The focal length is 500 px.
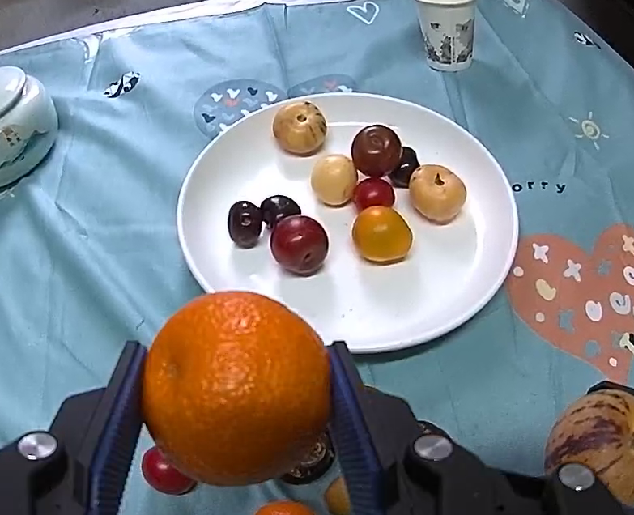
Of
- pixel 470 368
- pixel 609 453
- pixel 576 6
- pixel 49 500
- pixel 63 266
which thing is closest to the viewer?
pixel 49 500

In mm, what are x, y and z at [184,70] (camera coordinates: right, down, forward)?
(-145, -210, 515)

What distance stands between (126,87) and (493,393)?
0.47 m

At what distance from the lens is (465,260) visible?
357 millimetres

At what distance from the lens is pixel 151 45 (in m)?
0.55

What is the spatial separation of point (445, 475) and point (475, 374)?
25.3 centimetres

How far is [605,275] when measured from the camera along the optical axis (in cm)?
34.9

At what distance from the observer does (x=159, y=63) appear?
1.722ft

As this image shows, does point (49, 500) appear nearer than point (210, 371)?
Yes

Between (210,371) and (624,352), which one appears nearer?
(210,371)

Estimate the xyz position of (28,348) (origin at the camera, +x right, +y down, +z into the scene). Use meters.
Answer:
(-0.208, 0.071, 0.317)

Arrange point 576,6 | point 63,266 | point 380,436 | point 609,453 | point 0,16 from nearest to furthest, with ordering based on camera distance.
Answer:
point 380,436, point 609,453, point 63,266, point 0,16, point 576,6

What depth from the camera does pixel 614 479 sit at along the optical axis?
11.3cm

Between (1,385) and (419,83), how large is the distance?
0.47 metres

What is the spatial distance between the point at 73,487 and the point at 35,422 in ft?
0.89

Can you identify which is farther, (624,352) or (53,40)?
(53,40)

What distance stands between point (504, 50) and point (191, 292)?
449 millimetres

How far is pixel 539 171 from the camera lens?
0.41m

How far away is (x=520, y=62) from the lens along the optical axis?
51.1 cm

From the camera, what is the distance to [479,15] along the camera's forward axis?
1.867 feet

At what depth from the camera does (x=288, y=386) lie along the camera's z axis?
0.319 feet

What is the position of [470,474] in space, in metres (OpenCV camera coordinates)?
(0.027, 0.036, 0.076)

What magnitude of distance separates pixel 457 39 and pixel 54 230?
436 millimetres
